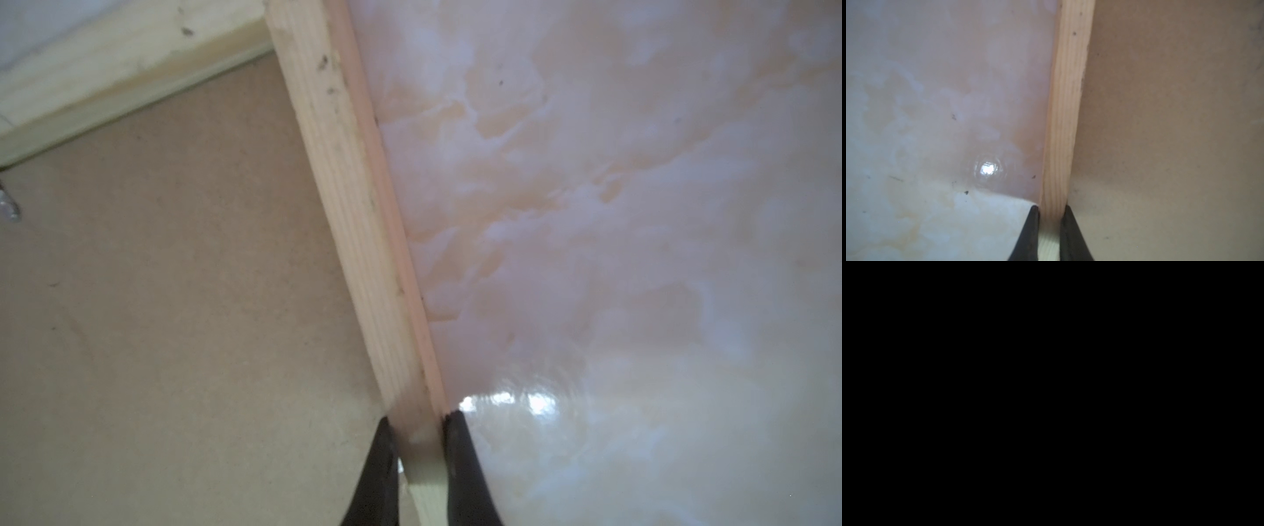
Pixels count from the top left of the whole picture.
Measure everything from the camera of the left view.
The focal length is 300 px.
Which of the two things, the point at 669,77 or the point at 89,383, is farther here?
the point at 89,383

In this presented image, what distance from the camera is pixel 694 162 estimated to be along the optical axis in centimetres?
7.8

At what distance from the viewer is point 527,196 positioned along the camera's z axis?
86 millimetres

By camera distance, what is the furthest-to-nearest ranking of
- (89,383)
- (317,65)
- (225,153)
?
(89,383), (225,153), (317,65)

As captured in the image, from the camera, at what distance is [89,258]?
10.6 centimetres

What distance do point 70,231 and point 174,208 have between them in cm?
4.5

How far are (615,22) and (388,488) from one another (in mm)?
119

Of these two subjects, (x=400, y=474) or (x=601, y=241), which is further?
(x=400, y=474)

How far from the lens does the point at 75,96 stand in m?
0.08

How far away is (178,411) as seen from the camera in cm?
11.7

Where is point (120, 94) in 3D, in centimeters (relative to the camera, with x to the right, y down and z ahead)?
(-8.6, -4.6, 8.5)

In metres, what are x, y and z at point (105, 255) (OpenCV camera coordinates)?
(-0.111, -0.003, 0.104)

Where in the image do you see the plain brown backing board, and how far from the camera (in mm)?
(159, 296), 106 mm

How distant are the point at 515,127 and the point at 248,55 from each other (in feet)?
0.26

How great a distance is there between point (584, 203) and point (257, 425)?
0.14 metres

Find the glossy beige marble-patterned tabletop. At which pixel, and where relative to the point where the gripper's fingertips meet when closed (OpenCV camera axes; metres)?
[638,227], offset (0.064, -0.060, -0.010)

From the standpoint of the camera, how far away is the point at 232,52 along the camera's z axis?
8.2 cm

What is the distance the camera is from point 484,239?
91 millimetres

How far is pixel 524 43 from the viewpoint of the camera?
0.255 feet
